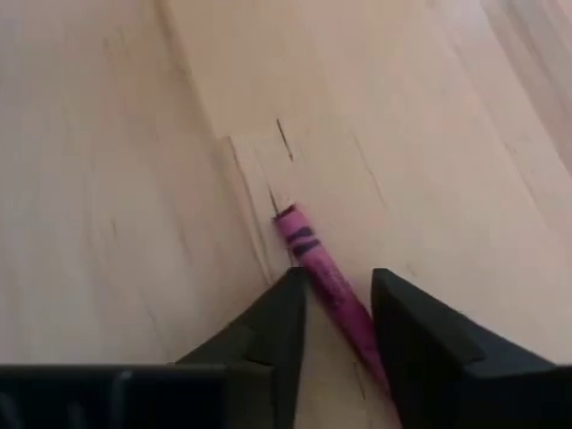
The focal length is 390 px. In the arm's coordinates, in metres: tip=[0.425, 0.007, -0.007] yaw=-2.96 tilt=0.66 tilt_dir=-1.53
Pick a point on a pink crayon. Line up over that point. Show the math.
Pink crayon: at (324, 275)
Going straight down, the gripper lands at: (344, 282)
Offset right in the image ≈ -0.006 m
Offset up in the image ≈ 0.001 m
Image right, in the arm's axes = (cos(yaw), sin(yaw)) = (cos(-2.96), sin(-2.96)) = (-0.984, -0.181)
Image up, in the arm's axes = (-sin(yaw), cos(yaw)) = (0.181, -0.984)
Move = offset right * image right + offset up * image up = -0.006 * (-0.984, -0.181) + 0.001 * (0.181, -0.984) = (0.006, 0.000) m
New position = tip + move = (0.425, 0.007) + (0.006, 0.000) = (0.431, 0.007) m
Length of the move = sqrt(0.006^2 + 0.000^2) = 0.006 m
Lined up before moving (within 0.02 m)? 0.006 < 0.02, so yes
